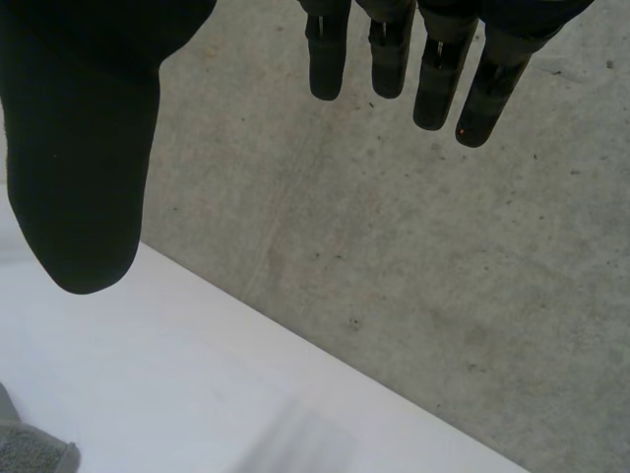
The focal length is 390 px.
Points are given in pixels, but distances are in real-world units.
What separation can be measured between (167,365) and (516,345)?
20.50 inches

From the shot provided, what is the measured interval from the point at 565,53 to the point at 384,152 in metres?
0.29

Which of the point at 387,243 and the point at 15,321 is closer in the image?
the point at 15,321

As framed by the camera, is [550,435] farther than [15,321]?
Yes

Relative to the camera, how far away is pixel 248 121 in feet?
2.36

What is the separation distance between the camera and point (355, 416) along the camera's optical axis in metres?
0.56

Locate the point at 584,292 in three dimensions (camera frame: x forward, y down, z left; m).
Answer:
(0.574, 0.088, -0.407)

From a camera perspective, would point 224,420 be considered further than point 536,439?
No

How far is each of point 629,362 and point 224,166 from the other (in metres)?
0.73

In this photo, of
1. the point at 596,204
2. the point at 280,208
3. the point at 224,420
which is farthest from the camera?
the point at 280,208

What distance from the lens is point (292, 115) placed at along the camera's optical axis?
0.69 meters

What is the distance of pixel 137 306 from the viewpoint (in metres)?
0.58

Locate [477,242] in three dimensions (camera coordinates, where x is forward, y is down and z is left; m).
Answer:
(0.614, 0.015, -0.264)

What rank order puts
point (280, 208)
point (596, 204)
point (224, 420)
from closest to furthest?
point (224, 420) → point (596, 204) → point (280, 208)

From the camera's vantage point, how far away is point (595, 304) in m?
0.57

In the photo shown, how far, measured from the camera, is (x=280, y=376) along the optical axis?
22.40 inches

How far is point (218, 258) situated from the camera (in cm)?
76.6

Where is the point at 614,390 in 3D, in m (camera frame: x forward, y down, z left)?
(0.573, 0.234, -0.452)

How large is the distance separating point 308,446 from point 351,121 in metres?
0.49

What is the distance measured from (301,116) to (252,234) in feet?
0.77

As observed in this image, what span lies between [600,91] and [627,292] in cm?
29.1

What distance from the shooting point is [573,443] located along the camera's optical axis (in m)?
0.60

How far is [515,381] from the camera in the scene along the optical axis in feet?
2.02
